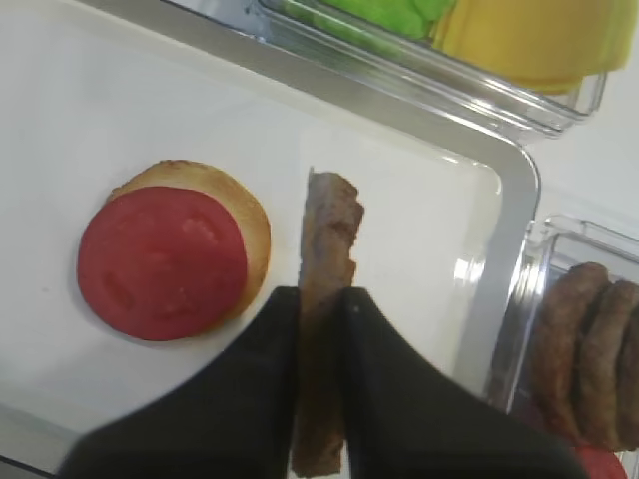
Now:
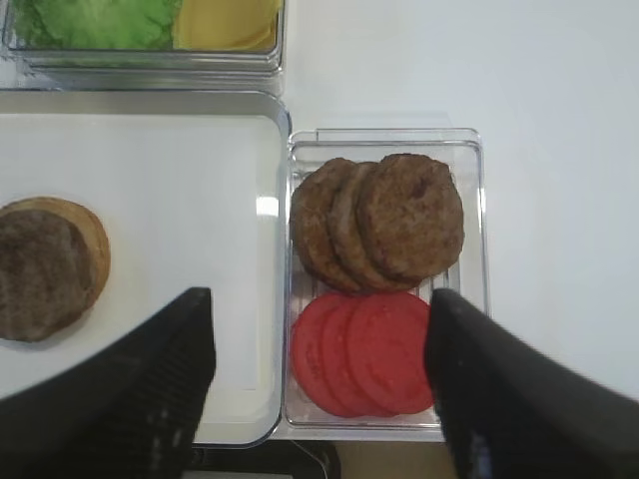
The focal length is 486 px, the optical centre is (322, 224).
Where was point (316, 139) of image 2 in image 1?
[582, 232]
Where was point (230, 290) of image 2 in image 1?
hidden
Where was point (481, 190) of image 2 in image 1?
out of view
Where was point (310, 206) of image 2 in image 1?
[569, 320]
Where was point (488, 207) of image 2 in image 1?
out of view
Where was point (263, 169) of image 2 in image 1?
[469, 231]
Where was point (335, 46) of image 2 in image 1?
[589, 117]
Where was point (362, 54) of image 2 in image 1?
[616, 138]
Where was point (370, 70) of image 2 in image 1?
[620, 160]
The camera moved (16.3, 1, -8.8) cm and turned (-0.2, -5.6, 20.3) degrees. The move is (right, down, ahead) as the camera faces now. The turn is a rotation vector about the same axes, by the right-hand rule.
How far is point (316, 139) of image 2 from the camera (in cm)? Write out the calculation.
In image 1: (582, 232)
Lens distortion: small
With the camera's turn undone = (582, 232) rotated by (0.2, 5.6, -20.3) degrees = (631, 126)
Disparity in x = 631 - 316 = 315 px
Pixels from centre = 631 - 322 = 309 px
Depth = (focal length * move right - pixels from centre * move ahead) / disparity = (486 * 16.3 - 309 * (-8.8)) / 315 = (7921.8 - (-2719.2)) / 315 = 10641 / 315 = 33.8 cm
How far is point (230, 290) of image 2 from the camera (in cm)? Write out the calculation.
In image 1: hidden, so can't triangulate
Depth by eye: about 36.8 cm
